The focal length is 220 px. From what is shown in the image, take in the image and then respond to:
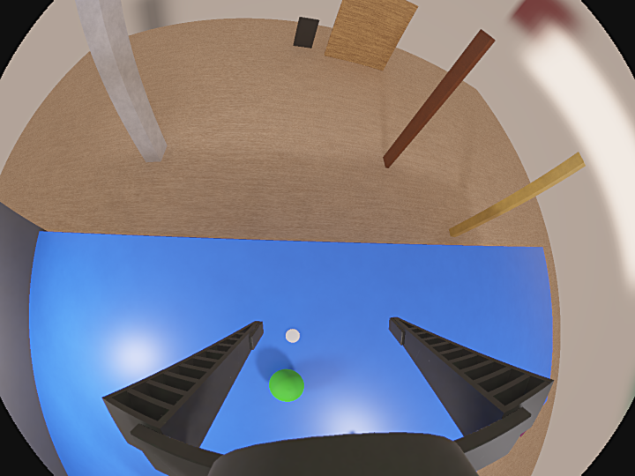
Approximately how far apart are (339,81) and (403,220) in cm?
169.5

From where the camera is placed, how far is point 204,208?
1.24 meters

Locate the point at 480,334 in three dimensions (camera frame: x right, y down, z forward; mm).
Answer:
(436, 259, 440)

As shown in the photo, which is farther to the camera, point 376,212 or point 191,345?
point 376,212

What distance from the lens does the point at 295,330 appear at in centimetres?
35.4

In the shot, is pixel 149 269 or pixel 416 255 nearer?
pixel 149 269

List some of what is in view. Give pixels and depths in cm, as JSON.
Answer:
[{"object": "ball", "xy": [286, 385], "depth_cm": 27.4}, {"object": "coin", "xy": [292, 335], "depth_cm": 35.0}]

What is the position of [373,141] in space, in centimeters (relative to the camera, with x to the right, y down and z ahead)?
(48.9, -84.3, 176.1)

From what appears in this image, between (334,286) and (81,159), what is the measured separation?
2397 millimetres

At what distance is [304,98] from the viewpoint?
1.76 m

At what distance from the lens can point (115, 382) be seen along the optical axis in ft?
0.75

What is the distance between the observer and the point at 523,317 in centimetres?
50.5

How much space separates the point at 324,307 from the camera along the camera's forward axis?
0.38 meters

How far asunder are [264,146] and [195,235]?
2.608 ft

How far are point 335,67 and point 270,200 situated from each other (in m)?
2.03

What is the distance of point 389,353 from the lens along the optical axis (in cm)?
37.7

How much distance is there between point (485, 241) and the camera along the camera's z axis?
1.76 m
